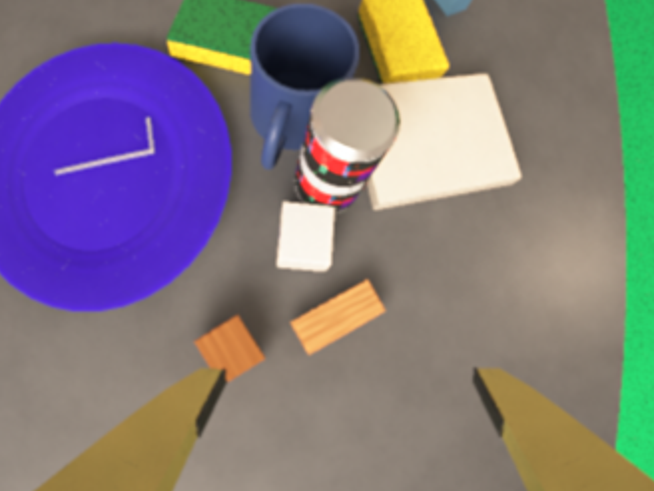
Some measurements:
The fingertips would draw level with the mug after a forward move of 0.321 m.
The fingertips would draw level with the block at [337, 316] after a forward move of 0.251 m.
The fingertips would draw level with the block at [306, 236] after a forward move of 0.252 m.
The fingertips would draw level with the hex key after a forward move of 0.278 m.
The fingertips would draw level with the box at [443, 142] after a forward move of 0.317 m.
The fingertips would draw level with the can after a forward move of 0.177 m.
